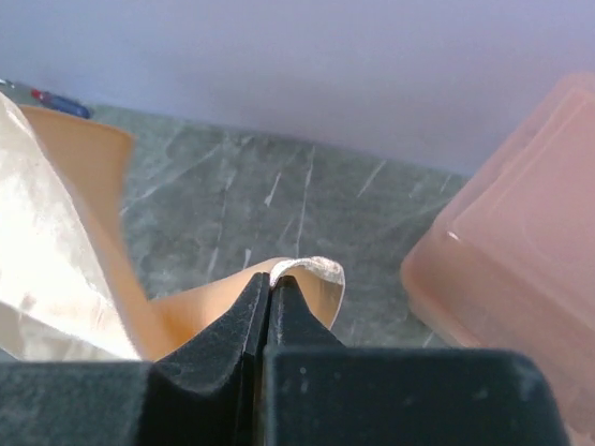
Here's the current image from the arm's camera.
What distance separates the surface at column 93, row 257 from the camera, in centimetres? 19.4
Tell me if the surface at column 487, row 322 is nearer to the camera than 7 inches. no
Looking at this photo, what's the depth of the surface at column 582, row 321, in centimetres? 28.5
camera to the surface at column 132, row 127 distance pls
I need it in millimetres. 653
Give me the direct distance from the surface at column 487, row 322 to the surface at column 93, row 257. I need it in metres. 0.292
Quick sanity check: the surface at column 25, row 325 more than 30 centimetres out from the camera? no
